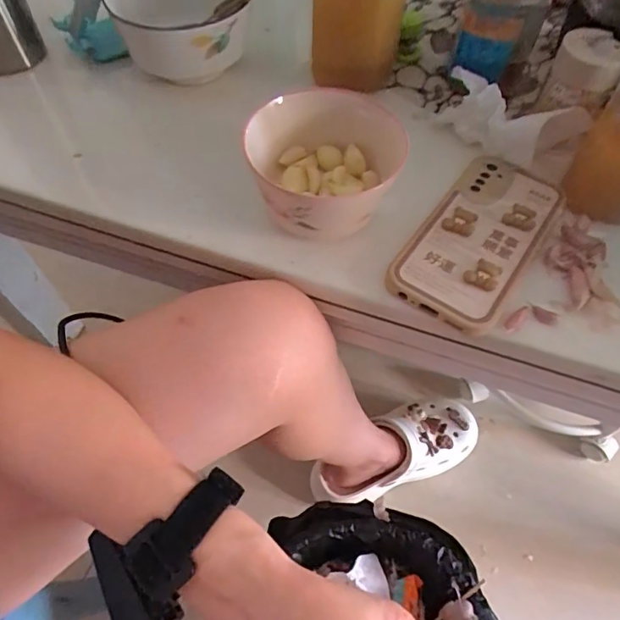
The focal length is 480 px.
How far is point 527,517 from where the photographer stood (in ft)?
2.304

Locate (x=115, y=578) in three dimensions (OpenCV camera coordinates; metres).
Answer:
(-0.113, 0.156, 0.278)

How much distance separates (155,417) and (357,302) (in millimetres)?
156

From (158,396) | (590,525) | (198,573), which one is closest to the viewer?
(198,573)

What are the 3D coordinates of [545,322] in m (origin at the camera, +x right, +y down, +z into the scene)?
(0.158, 0.008, 0.320)

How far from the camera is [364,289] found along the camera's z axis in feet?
1.110

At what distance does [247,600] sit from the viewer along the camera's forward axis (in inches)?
9.40

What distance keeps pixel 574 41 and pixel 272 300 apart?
0.314 meters

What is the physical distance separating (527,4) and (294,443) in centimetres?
41.4

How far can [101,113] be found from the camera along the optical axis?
1.596ft

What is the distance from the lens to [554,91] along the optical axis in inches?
14.97

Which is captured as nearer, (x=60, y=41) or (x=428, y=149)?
(x=428, y=149)

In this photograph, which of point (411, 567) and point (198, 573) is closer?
point (198, 573)

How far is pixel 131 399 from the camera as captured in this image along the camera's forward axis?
29.4 centimetres

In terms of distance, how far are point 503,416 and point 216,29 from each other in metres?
0.678

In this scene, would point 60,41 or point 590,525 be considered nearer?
point 60,41

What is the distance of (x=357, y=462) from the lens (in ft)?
1.954

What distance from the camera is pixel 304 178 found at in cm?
37.8

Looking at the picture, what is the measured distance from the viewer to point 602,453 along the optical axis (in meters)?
0.737

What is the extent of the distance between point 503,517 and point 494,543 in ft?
0.133

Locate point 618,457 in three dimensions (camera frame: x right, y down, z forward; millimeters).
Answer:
(480, 230, 741)

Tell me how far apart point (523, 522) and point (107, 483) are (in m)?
0.649

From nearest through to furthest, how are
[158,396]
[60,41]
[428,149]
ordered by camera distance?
[158,396]
[428,149]
[60,41]
